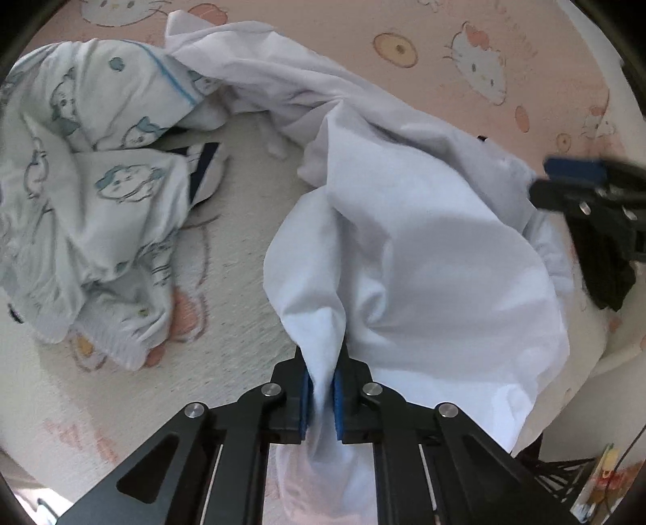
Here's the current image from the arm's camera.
| the spot at (162, 266) camera range | 13 cm |
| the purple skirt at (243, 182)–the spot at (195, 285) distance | No purple skirt in this image |
| pixel of the white garment | (404, 250) |
| the spot at (285, 370) camera depth | 9 cm |
